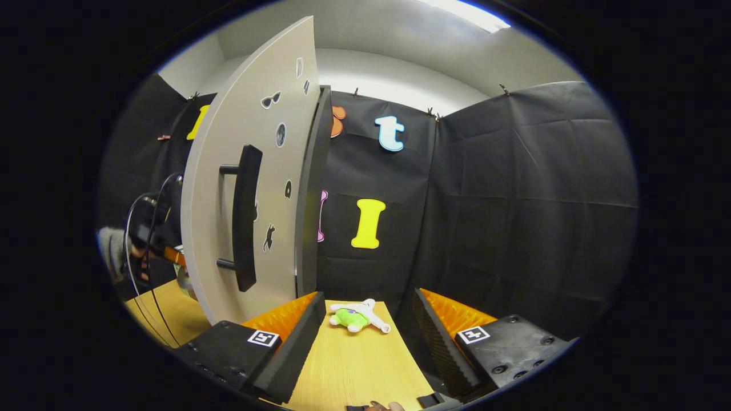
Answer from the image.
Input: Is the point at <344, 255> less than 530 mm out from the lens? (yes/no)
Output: no
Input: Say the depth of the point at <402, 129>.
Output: 99.7 cm
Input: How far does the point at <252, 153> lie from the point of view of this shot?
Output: 12.2 cm
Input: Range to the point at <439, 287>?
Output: 83.3 cm
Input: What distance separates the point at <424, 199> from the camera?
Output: 104.9 cm
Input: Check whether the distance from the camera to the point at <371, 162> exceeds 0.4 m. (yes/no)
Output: yes
